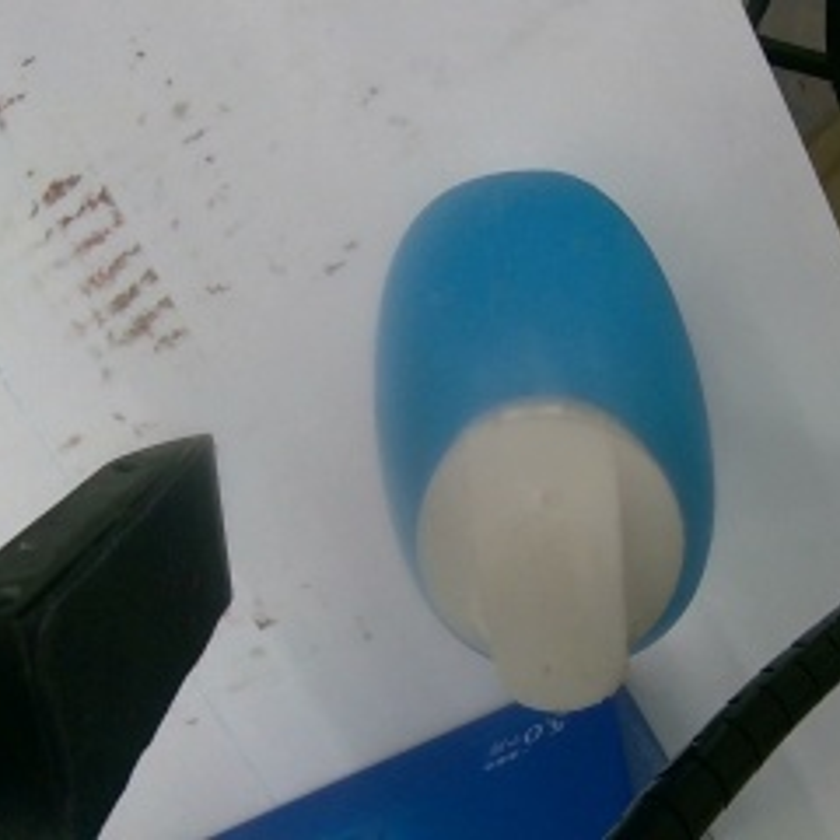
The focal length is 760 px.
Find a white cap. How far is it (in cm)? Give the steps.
Position in the image: (551, 516)
Endpoints: (452, 447), (640, 635)
Size in pixels = √((640 − 452)² + (635 − 447)²) = 266 px
True size ≈ 3.3 cm
Depth = focal length × true size ÷ size in pixels = 760 × 3.3 ÷ 266 = 9.4 cm
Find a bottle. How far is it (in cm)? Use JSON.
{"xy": [544, 446], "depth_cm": 9.4}
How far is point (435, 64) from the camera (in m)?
0.268
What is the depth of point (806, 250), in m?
0.267
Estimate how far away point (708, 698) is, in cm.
30.1
